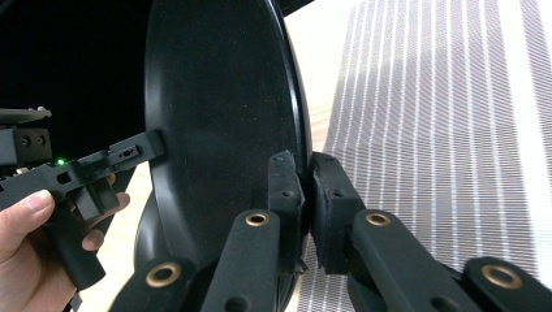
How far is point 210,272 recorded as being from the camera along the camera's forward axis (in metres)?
0.064

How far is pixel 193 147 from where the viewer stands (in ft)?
0.729

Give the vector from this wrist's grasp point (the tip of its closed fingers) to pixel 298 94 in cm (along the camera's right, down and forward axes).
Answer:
(-0.1, -2.7, -1.9)

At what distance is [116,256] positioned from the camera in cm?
49.4

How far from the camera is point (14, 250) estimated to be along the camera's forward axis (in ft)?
0.660

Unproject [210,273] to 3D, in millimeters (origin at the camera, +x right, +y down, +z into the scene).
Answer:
(-15, 27, 64)

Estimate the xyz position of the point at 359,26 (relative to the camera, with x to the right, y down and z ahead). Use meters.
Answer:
(0.104, -0.159, 0.347)

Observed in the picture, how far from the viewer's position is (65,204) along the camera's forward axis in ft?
0.768

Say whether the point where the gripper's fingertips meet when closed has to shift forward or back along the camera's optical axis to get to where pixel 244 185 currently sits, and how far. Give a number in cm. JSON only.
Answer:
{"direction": "forward", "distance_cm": 6.4}

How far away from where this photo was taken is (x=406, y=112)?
24.9cm

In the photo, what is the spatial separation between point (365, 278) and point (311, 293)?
0.184 meters

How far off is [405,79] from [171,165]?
0.229m

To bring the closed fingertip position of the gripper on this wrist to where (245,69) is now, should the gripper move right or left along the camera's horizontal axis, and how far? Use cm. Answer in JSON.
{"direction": "left", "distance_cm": 2.6}

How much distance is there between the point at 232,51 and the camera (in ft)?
0.554

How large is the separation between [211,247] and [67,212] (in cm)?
13.1

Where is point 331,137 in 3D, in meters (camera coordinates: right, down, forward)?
(0.058, -0.019, 0.294)

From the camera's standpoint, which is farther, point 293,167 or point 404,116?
point 404,116

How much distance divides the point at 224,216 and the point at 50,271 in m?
0.163

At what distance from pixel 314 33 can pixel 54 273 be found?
1.325 feet

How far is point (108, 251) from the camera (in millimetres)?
526

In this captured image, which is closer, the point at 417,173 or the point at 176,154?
the point at 417,173

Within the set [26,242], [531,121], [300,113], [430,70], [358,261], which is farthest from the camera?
[430,70]

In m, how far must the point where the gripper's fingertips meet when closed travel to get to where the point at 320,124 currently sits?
0.209

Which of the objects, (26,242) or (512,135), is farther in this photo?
(26,242)

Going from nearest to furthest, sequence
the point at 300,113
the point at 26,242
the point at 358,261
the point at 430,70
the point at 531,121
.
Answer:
the point at 358,261 → the point at 300,113 → the point at 531,121 → the point at 26,242 → the point at 430,70

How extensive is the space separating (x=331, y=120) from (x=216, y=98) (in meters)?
0.150

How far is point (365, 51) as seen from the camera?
1.049 ft
